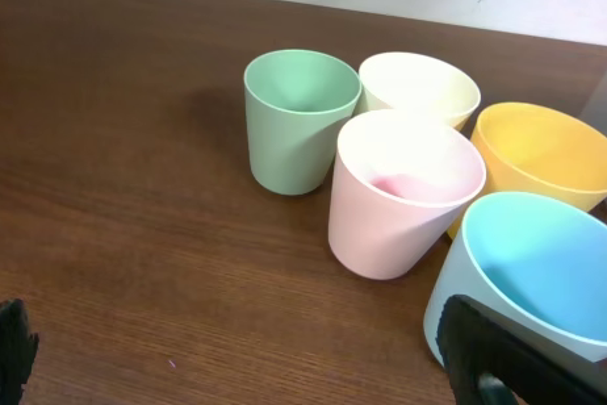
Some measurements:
Prompt: From the camera's view, does putting your hand on the right side of the soft pink plastic cup located at [410, 175] and pushing move the soft pink plastic cup located at [410, 175] toward the green cup located at [301, 83]?
Response: yes

Prompt: If someone behind the camera can't find the round blue plastic cup located at [541, 262], should I say check to the left or right of the soft pink plastic cup located at [410, 175]?
Response: right

Prompt: With left and right reversed by mistake, which of the round blue plastic cup located at [541, 262] or the green cup located at [301, 83] would be picked as 'the one on the left'?
Response: the round blue plastic cup

